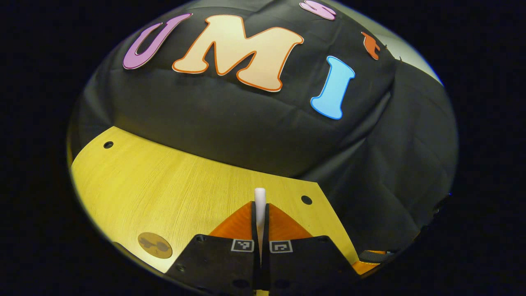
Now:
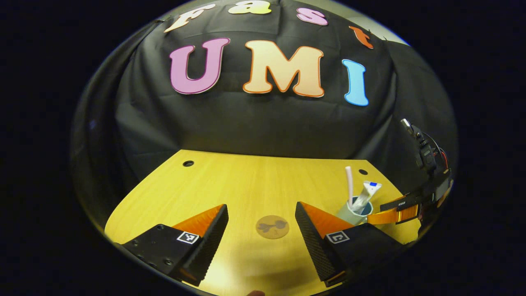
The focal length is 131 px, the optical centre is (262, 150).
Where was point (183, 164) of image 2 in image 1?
[104, 144]
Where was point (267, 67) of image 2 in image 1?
[213, 43]
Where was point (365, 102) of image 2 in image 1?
[337, 115]
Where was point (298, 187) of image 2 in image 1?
[204, 204]
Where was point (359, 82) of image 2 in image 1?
[339, 88]
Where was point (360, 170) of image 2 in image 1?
[303, 196]
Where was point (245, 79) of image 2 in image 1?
[181, 55]
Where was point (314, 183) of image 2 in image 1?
[228, 204]
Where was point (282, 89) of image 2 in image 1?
[221, 72]
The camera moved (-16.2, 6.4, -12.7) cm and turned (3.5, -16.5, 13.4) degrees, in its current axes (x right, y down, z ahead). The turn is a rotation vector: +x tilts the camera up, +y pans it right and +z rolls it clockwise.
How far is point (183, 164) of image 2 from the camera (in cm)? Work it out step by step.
Same point in image 1: (104, 144)
Lens distortion: too large to triangulate
Depth by eye ≈ 51.7 cm
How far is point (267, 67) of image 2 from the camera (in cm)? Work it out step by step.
Same point in image 1: (213, 43)
Lens distortion: too large to triangulate
Depth by eye ≈ 43.9 cm
